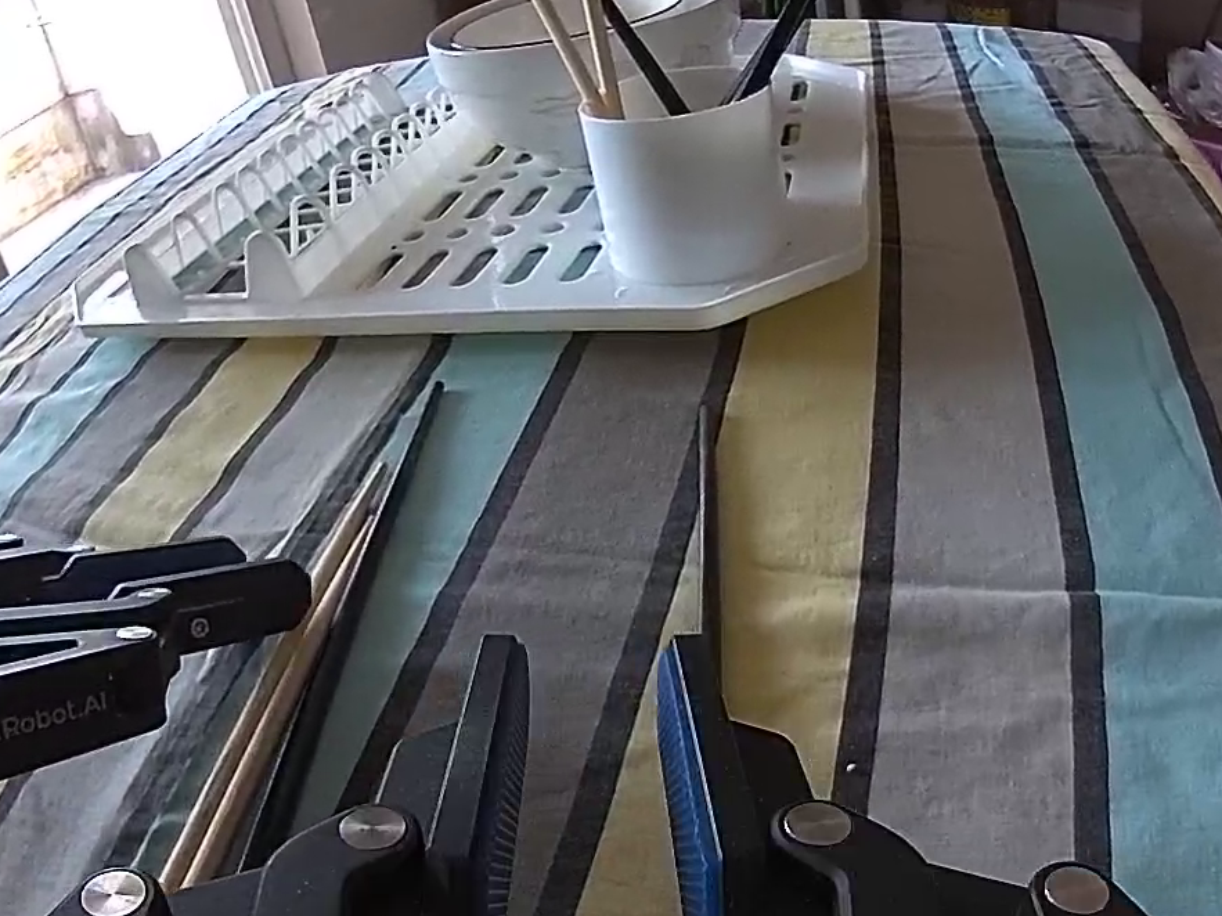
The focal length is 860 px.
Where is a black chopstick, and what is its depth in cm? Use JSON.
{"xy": [641, 54], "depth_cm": 29.3}
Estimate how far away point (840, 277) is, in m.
0.269
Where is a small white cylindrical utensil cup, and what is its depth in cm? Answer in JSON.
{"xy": [687, 186], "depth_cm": 26.2}
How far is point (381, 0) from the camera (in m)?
1.285
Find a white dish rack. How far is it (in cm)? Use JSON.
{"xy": [371, 211], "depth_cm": 38.3}
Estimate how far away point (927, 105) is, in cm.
41.5
